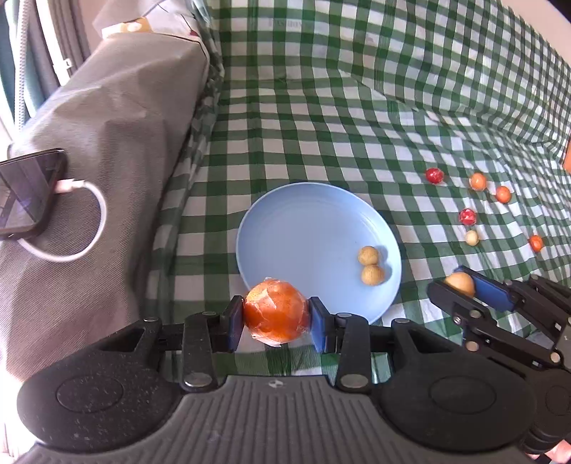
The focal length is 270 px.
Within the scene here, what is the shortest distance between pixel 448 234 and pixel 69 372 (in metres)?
0.454

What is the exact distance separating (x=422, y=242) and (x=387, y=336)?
308 mm

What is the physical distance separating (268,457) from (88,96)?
31.9 cm

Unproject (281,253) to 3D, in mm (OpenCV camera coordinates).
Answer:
(3, 18, 306)

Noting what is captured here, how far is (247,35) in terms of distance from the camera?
1.423 ft

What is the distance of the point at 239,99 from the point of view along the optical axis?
0.471 meters

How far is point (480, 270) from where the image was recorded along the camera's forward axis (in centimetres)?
33.0

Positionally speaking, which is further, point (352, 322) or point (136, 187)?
point (136, 187)

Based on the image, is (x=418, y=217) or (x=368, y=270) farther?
(x=418, y=217)

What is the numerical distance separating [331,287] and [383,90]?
0.499 meters

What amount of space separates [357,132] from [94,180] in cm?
43.3

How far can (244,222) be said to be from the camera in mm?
298

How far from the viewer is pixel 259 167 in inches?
15.01

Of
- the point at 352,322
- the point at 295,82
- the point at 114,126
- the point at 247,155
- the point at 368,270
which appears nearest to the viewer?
the point at 352,322

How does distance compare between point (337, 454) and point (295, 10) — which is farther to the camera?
point (295, 10)

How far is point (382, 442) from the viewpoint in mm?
38

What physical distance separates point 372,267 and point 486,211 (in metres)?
0.335

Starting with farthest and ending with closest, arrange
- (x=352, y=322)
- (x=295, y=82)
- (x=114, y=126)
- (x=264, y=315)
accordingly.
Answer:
1. (x=295, y=82)
2. (x=114, y=126)
3. (x=264, y=315)
4. (x=352, y=322)

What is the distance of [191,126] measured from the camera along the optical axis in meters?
0.386

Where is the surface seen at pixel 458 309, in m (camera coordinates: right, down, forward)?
(0.114, 0.045, 0.136)

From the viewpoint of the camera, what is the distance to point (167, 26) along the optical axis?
1.137ft

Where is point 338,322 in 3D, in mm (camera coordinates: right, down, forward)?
(24, 35, 103)

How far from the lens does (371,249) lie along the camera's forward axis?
303 millimetres
